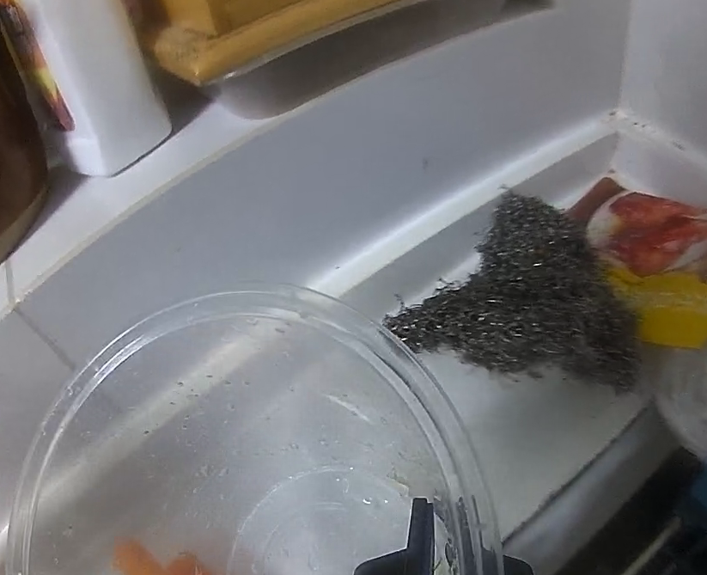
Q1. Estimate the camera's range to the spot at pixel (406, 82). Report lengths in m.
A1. ~0.219 m

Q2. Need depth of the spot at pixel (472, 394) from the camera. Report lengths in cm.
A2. ~23.7 cm

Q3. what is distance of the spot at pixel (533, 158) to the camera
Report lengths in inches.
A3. ~11.3 in

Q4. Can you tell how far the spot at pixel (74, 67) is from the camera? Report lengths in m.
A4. ~0.161 m

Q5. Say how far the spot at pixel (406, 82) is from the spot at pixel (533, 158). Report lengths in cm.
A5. ~10.6 cm

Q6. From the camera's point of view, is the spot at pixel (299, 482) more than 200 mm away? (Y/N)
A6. N

